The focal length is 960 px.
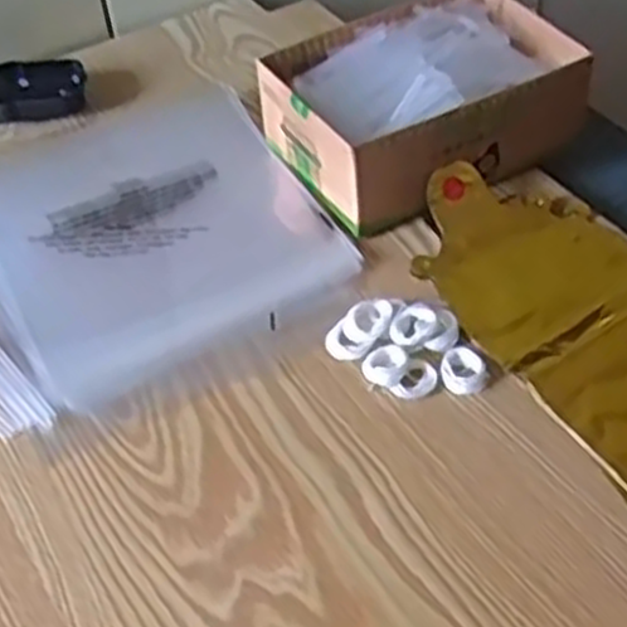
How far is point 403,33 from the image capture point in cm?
65.4

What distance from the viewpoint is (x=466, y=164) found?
2.005 feet

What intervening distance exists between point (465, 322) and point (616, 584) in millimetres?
180

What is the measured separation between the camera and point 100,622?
0.447 metres

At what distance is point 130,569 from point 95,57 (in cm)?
48.1

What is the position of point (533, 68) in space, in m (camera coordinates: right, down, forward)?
(0.147, -0.164, 0.649)

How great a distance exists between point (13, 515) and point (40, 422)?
59 millimetres

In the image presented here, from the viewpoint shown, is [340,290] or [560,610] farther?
[340,290]

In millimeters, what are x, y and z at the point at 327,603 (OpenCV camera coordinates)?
(7, 136, 448)

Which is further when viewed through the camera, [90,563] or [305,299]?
[305,299]

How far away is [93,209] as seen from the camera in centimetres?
64.5

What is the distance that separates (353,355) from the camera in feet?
1.790

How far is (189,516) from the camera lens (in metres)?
0.486

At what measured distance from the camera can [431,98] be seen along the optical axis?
60.2 cm

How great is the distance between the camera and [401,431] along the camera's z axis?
1.686 feet

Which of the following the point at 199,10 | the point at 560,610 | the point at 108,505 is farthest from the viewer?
the point at 199,10

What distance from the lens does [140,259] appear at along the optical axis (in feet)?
2.037

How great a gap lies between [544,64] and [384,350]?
0.799 feet

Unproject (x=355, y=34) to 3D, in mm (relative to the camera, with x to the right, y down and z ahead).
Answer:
(29, -192, 671)

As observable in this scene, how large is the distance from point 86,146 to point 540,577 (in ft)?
1.478

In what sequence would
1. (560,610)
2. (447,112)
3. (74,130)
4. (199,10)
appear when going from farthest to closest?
(199,10) → (74,130) → (447,112) → (560,610)

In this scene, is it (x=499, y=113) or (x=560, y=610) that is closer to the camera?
(x=560, y=610)

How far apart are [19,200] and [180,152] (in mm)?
115
